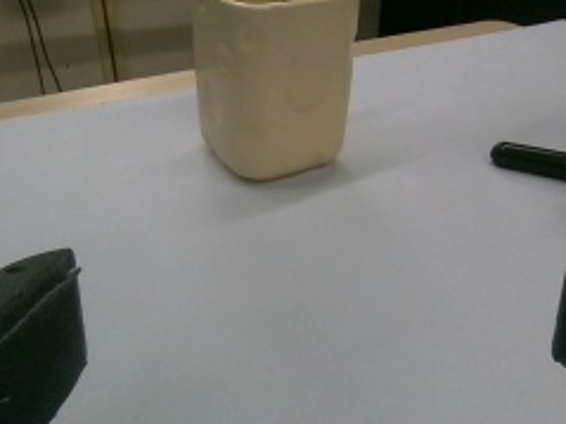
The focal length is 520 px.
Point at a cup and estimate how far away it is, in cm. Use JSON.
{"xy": [273, 43], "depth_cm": 27.3}
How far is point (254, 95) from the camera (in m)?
0.288
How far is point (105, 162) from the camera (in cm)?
35.1
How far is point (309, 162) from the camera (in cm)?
33.4
